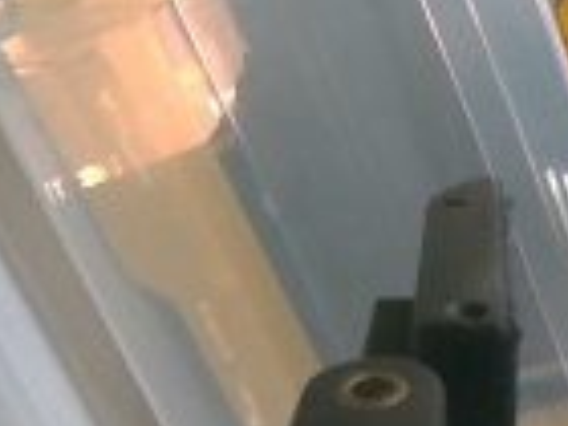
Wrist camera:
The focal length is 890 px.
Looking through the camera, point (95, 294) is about 18 cm away.
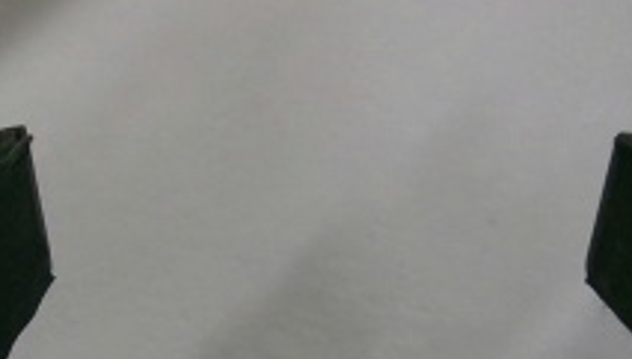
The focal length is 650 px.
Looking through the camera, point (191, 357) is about 15 cm away.
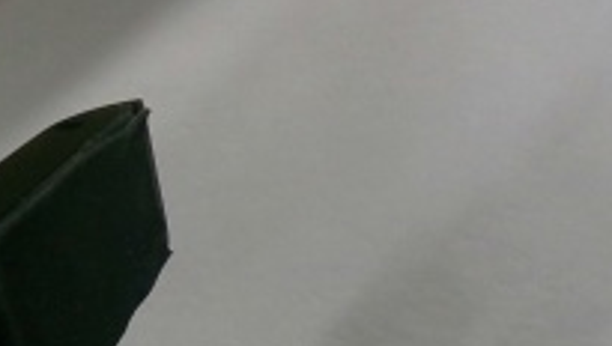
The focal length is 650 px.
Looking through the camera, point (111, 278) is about 9 cm away.
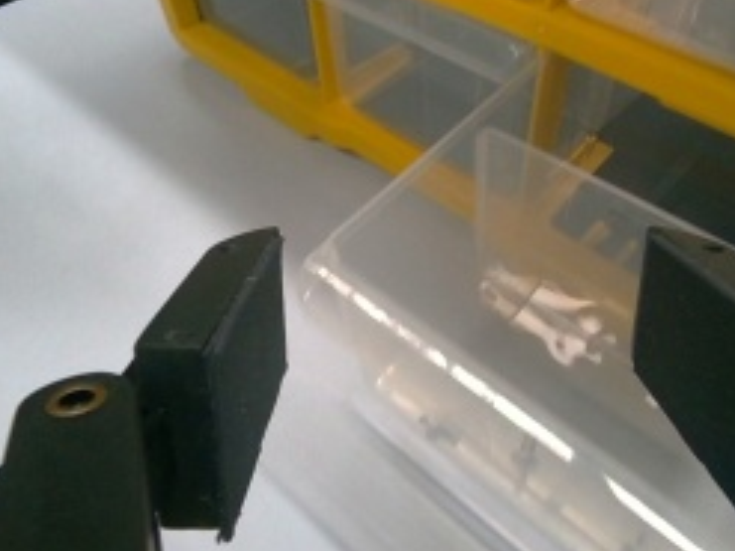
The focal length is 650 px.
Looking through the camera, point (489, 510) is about 22 cm away.
